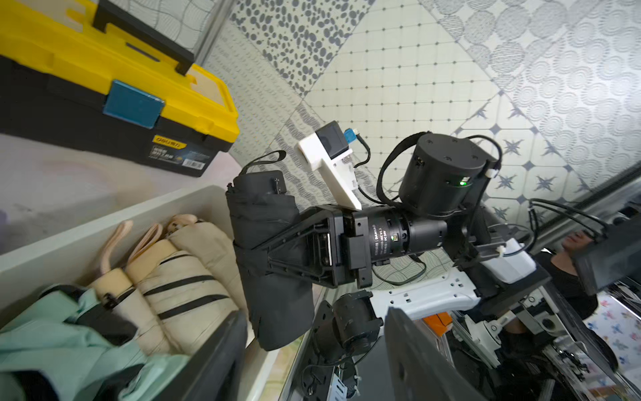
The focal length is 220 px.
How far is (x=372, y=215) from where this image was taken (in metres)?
0.234

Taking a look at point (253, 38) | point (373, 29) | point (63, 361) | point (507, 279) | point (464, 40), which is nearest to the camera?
point (63, 361)

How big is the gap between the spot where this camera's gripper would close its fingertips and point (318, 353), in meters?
0.404

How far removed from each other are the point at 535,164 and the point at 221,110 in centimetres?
72.4

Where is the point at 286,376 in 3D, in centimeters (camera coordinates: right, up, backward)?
(-4.9, -28.5, -37.8)

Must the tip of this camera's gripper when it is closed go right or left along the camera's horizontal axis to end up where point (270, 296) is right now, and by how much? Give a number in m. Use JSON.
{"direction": "left", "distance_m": 0.042}

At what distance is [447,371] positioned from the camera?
63mm

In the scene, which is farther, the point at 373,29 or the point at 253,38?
the point at 253,38

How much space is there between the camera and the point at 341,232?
0.205m

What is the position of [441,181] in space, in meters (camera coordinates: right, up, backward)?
(0.110, 0.011, -0.196)

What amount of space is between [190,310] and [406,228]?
9.84 inches

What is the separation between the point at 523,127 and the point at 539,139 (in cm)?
4.4

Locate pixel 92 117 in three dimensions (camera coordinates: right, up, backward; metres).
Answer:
(-0.349, 0.113, -0.350)

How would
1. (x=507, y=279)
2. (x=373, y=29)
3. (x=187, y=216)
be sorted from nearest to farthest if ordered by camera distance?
1. (x=187, y=216)
2. (x=507, y=279)
3. (x=373, y=29)

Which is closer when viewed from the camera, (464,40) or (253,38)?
(464,40)

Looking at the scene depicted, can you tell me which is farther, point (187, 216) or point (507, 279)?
point (507, 279)

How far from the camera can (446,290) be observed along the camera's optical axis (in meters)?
0.415

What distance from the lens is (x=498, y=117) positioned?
0.532m

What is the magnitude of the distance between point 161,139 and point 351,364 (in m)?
0.577

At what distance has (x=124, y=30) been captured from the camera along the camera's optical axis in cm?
34.0

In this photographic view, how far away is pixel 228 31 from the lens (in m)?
0.688

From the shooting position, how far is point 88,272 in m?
0.226

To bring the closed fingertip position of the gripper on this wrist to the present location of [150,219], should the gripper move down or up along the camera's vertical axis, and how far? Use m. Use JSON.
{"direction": "up", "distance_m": 0.023}

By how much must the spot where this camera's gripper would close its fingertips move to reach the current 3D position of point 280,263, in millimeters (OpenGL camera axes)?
(-32, -7, -108)

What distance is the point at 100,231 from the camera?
0.207 meters

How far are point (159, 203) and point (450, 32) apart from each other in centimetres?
66.3

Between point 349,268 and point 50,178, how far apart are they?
0.453m
